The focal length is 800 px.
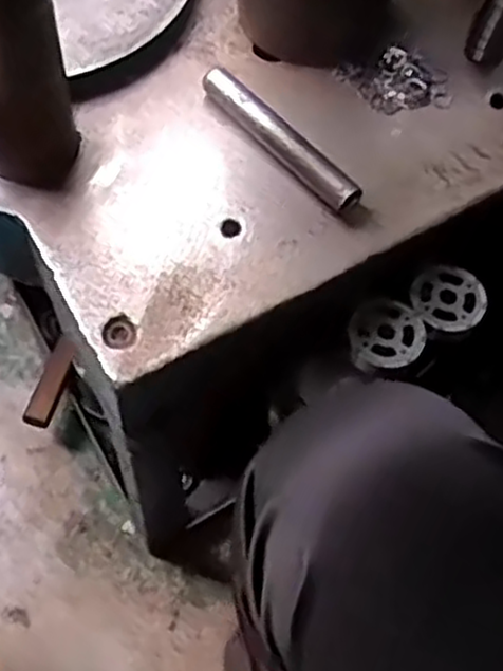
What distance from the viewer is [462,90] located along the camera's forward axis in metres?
0.578

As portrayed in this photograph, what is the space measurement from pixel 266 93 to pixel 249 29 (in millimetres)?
79

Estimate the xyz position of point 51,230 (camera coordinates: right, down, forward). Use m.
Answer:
(-0.130, -0.068, 0.510)

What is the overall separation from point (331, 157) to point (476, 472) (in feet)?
0.747

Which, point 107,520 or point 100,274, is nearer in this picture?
point 100,274

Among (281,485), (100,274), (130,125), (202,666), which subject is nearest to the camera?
(281,485)

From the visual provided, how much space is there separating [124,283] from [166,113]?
143 millimetres

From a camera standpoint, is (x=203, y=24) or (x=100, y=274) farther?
(x=203, y=24)

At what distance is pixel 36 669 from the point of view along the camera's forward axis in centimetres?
80.6

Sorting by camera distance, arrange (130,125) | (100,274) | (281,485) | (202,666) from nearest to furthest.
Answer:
(281,485), (100,274), (130,125), (202,666)

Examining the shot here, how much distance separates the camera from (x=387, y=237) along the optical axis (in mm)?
518

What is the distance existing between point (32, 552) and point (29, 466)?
0.294 feet

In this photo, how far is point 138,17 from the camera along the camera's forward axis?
57.3 centimetres

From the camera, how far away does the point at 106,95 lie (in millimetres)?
559

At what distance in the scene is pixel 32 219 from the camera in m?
0.512

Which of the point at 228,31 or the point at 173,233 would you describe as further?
the point at 228,31

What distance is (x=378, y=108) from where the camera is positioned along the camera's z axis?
0.573 m

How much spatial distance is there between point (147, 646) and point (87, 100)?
0.536 m

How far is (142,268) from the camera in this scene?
501mm

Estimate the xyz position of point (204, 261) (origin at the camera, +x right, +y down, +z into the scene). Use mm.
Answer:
(-30, -47, 507)

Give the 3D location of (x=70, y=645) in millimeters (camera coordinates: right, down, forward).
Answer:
(-180, 303, 814)

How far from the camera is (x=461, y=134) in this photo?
1.841 ft

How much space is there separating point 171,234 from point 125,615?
0.470 m
